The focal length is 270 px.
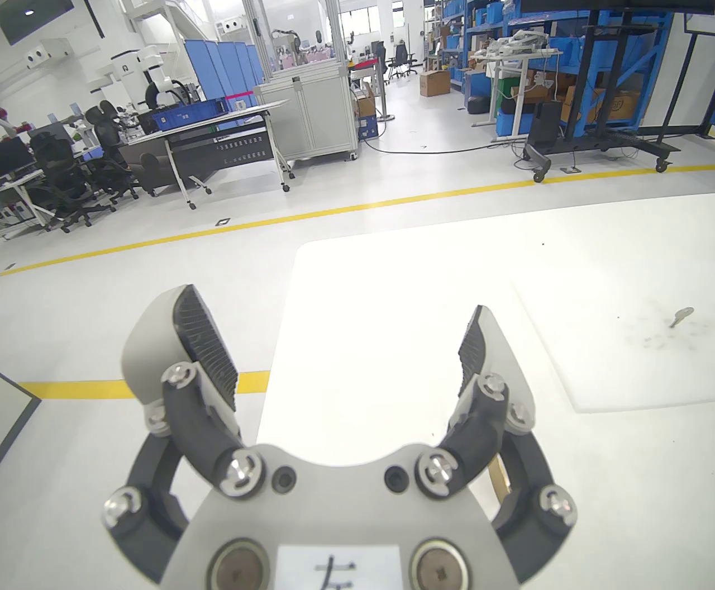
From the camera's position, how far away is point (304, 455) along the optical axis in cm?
26.2

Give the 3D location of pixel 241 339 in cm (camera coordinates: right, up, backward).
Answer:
(-53.5, -22.4, -134.1)

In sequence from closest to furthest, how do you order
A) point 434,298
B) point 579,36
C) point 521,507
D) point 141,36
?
point 521,507
point 434,298
point 579,36
point 141,36

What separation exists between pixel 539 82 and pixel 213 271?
344.4 centimetres

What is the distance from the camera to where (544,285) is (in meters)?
0.350

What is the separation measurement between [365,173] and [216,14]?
5663mm

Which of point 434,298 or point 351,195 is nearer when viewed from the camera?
point 434,298

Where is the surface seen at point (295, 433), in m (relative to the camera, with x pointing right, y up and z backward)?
(-0.054, -0.146, -0.279)

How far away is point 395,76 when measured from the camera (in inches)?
243.65

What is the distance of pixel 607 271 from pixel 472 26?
6138 millimetres

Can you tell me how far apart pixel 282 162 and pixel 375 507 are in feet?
10.092

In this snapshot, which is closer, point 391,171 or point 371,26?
point 391,171

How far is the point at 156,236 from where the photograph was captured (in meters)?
2.404

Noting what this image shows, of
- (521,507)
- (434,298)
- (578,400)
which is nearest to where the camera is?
(521,507)

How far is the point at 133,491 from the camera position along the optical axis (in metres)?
0.067

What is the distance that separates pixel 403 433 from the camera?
0.261 meters

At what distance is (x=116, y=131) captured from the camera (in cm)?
302.5

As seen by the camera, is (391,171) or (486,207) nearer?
(486,207)

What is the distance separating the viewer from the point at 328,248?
48.7cm

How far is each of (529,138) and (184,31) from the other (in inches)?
254.92

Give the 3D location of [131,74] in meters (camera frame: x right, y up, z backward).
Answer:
(-2.427, 2.492, -2.738)

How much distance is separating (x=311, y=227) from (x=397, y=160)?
1333mm

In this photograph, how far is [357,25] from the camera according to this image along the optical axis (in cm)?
551.1
